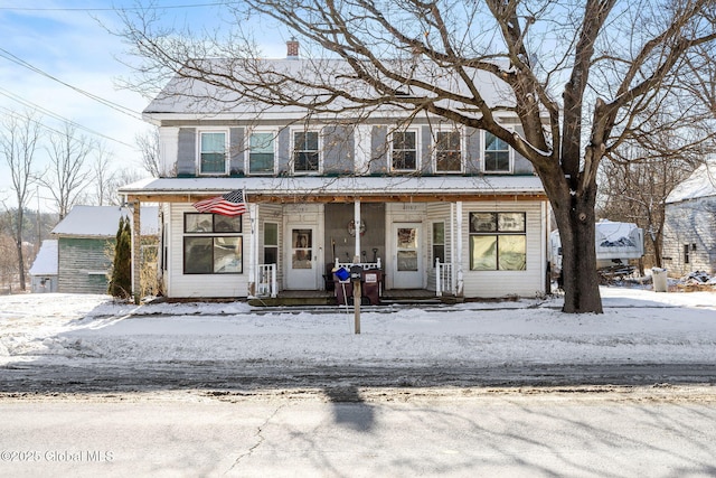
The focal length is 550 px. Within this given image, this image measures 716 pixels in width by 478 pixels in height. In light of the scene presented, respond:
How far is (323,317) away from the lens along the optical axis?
511 inches

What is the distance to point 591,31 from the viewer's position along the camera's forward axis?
10.7 metres

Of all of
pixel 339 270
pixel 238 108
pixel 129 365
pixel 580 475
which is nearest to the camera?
pixel 580 475

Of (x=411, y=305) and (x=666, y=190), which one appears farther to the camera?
(x=666, y=190)

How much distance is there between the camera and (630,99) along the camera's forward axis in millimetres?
10914

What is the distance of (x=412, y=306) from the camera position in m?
15.1

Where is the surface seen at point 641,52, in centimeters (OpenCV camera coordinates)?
(537, -354, 1044)

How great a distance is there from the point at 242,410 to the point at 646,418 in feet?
13.6

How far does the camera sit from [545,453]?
4.53 metres

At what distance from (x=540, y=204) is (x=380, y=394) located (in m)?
11.9

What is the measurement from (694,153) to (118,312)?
46.8 feet

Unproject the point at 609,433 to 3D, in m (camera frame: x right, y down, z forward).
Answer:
(2.28, 1.77, 5.01)

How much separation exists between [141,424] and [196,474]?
1.55 m

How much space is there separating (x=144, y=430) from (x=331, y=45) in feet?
24.7

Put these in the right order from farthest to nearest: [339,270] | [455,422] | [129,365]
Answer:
[339,270]
[129,365]
[455,422]

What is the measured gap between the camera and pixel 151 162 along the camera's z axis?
4031cm

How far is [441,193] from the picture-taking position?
1508cm

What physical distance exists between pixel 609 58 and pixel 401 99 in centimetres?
413

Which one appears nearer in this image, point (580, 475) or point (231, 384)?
point (580, 475)

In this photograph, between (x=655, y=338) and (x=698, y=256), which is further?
(x=698, y=256)

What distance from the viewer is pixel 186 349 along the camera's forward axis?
9.66 m

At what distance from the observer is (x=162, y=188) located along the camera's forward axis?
1503 cm

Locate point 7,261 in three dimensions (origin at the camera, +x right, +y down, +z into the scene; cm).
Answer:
(-3046, 194, 4784)
